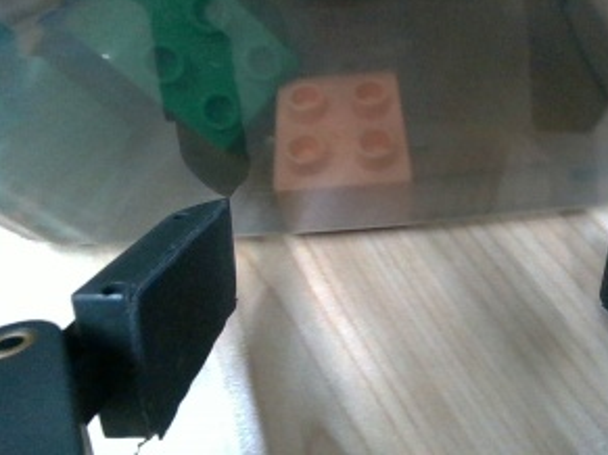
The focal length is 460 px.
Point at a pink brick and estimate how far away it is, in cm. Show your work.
Pixel: (343, 132)
Endpoints: (277, 135), (404, 126)
Size in pixels = sqrt((404 - 277)**2 + (135 - 126)**2) = 127 px
Actual size ~ 2.1 cm
Depth = focal length * actual size / size in pixels = 460 * 2.1 / 127 = 7.6 cm
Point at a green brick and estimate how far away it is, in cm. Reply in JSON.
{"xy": [207, 59], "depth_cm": 7.1}
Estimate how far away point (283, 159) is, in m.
0.081
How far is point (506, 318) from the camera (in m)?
0.107
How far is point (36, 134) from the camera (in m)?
0.081
